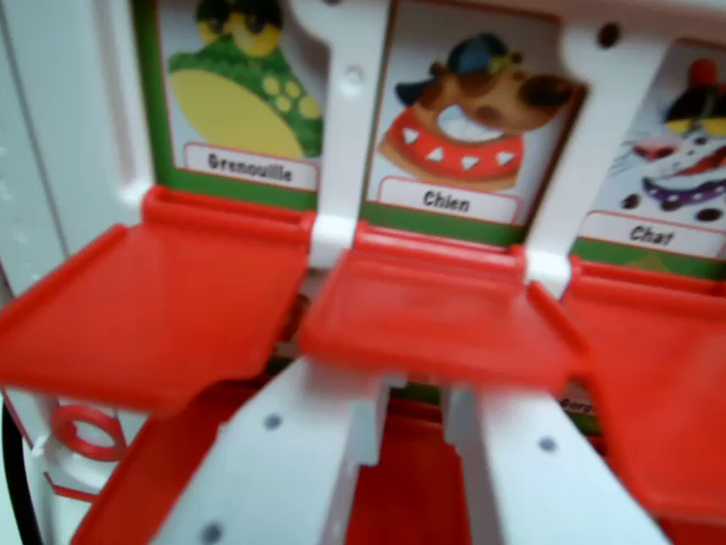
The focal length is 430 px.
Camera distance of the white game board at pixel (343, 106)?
56 mm
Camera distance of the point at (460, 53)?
53 mm
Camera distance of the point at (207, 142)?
66 mm
